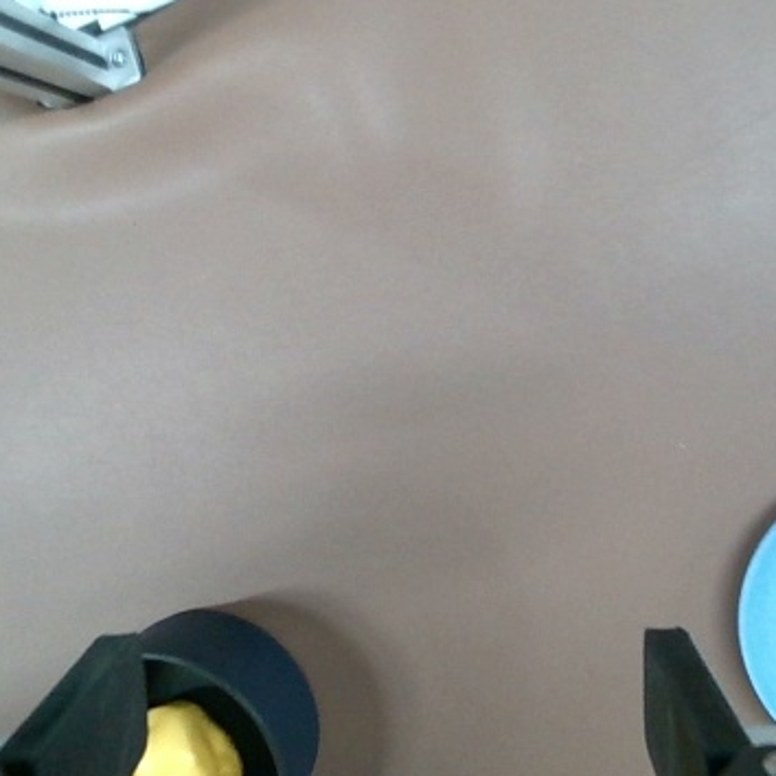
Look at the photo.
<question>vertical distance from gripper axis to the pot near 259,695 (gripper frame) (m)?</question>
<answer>down by 0.205 m</answer>
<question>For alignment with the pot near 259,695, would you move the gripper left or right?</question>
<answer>left</answer>
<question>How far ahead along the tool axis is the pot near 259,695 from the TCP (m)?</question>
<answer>0.339 m</answer>
